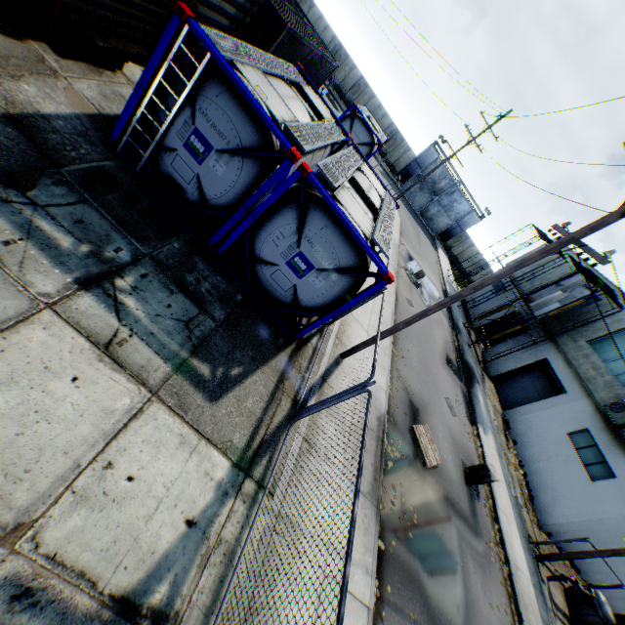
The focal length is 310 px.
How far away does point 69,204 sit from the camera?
5.30 meters

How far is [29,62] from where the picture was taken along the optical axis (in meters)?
6.12

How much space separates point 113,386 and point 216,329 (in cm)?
221

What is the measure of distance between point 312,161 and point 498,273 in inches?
233

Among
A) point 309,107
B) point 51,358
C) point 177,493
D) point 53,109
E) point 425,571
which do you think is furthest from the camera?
point 309,107

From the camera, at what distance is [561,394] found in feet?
65.3

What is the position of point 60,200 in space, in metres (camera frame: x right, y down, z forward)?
(-4.21, -1.86, 5.21)

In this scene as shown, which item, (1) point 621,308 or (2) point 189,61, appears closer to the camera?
(2) point 189,61

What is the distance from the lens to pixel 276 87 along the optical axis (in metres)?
7.27

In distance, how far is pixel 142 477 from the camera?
419cm

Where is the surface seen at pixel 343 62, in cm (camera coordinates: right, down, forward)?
(353, -2864, 3588)

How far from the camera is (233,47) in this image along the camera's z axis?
627cm

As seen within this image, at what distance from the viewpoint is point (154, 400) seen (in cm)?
479

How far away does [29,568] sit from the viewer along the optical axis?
3.12 meters

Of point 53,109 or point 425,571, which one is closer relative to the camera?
point 53,109

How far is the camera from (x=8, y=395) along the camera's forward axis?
3604mm

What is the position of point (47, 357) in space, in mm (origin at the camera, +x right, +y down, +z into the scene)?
(-3437, 589, 4051)

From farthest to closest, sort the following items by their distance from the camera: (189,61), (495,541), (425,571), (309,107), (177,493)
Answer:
(495,541), (309,107), (425,571), (189,61), (177,493)

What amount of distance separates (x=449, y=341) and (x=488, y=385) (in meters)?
5.08

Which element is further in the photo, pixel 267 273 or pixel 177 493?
pixel 267 273

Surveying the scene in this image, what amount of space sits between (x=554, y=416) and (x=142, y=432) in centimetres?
2270

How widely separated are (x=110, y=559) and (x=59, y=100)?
799 cm

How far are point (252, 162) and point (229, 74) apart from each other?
1402 mm
